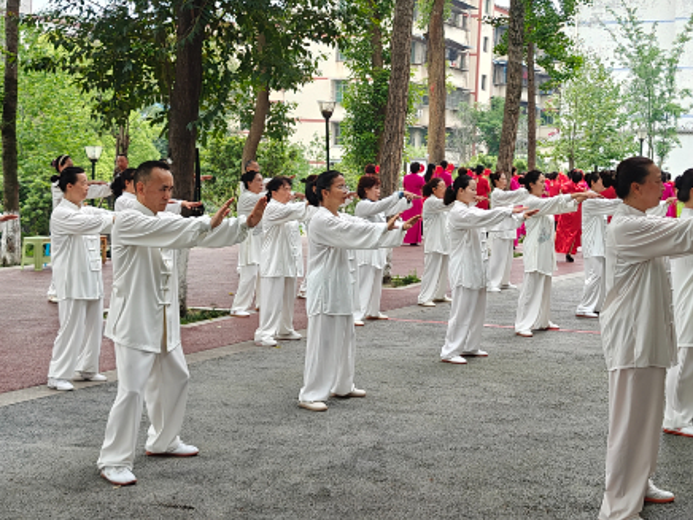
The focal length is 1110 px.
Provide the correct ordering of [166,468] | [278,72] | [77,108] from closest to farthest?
[166,468] < [278,72] < [77,108]

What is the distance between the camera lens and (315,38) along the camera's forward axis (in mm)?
11570

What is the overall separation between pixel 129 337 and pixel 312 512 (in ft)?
5.07

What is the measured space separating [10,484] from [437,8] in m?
18.8

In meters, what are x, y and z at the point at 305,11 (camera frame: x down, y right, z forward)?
(-2.57, -0.41, 11.46)

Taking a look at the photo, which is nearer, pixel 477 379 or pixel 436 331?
pixel 477 379

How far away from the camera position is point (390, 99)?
15.8 metres

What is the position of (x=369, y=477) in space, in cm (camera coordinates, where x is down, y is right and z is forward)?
(116, 13, 596)

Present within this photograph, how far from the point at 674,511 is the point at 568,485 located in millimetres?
614

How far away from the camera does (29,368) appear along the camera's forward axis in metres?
9.55

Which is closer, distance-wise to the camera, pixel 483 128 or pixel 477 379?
pixel 477 379

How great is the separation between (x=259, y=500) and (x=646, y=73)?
37177mm

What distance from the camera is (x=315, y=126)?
49.6m

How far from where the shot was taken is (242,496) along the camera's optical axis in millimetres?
5621

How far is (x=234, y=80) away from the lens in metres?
12.0

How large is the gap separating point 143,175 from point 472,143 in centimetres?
4651

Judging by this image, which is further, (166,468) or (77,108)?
(77,108)

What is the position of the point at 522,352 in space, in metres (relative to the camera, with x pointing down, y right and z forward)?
(0.88, 1.69, 10.60)

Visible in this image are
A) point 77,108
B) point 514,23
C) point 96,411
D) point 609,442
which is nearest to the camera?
point 609,442

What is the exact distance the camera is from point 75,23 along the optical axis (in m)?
11.6

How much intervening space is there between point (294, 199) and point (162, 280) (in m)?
5.01

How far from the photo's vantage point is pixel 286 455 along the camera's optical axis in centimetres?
647

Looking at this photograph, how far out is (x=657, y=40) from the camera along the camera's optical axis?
4805 centimetres
